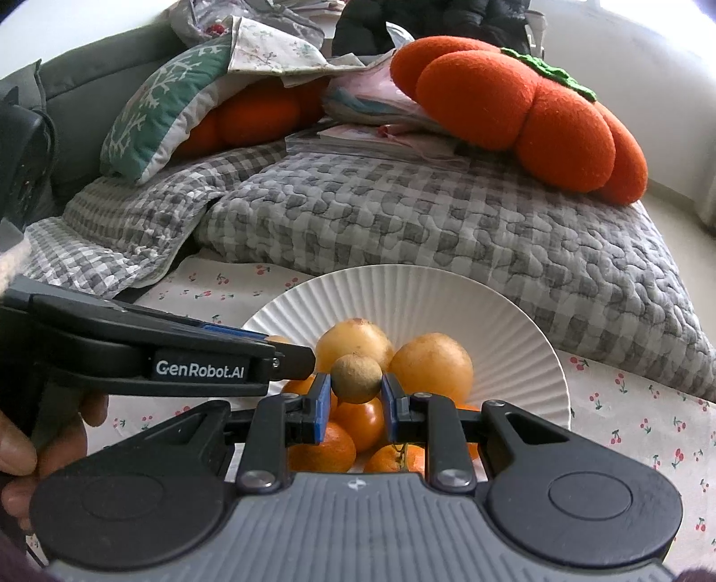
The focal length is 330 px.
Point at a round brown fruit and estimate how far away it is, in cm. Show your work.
Location: (356, 376)
Opposite edges: (351, 404), (358, 355)
Apparent size = √((358 - 351)² + (404 - 355)²) = 49 px
Real size ≈ 2.1 cm
Depth = focal length · real size / apparent size = 330 · 2.1 / 49 = 14.1 cm
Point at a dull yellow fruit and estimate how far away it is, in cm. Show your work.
Location: (433, 364)
Opposite edges: (393, 357), (473, 373)
Apparent size = √((473 - 393)² + (373 - 357)²) = 82 px
Real size ≈ 4.8 cm
Depth = focal length · real size / apparent size = 330 · 4.8 / 82 = 19.3 cm
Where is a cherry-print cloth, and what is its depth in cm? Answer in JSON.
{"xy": [607, 407], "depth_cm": 18.5}
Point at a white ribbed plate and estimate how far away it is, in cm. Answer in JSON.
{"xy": [408, 301], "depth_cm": 24.4}
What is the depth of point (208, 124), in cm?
44.0
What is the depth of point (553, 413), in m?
0.153
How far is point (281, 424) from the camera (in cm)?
7.9
